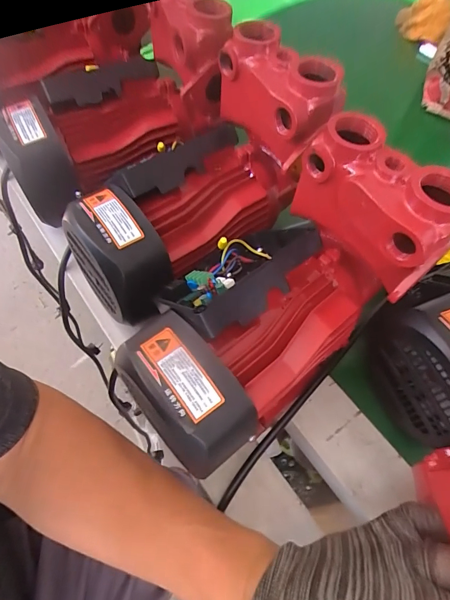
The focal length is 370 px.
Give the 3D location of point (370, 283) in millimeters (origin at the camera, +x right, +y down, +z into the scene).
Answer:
(130, -15, 334)

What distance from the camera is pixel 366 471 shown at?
34.0 cm

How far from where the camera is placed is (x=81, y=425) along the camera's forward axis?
325mm

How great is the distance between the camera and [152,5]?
399mm

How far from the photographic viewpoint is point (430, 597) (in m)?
0.193

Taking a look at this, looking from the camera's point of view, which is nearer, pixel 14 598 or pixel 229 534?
pixel 229 534

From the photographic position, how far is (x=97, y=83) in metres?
0.395

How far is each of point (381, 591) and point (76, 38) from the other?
24.83 inches

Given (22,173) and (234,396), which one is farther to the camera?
(22,173)

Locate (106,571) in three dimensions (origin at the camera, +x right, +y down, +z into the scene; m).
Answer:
(-0.138, 0.317, 0.434)

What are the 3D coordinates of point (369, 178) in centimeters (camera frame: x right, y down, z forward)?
(9.8, -8.2, 25.1)

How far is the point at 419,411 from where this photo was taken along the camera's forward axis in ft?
1.034

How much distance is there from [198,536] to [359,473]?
0.162 meters

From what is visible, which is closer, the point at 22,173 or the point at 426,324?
the point at 426,324

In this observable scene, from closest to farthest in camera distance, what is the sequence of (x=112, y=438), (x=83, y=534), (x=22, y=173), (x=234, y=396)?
(x=234, y=396)
(x=83, y=534)
(x=112, y=438)
(x=22, y=173)

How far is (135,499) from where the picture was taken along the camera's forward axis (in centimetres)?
27.9

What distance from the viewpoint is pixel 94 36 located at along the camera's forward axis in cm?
45.8

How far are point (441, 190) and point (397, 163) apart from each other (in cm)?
3.3

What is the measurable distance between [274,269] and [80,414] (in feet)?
0.713

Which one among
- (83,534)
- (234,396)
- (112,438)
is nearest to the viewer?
(234,396)

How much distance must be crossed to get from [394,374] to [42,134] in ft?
1.314

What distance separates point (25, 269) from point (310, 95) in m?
1.142

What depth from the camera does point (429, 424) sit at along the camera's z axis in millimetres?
310
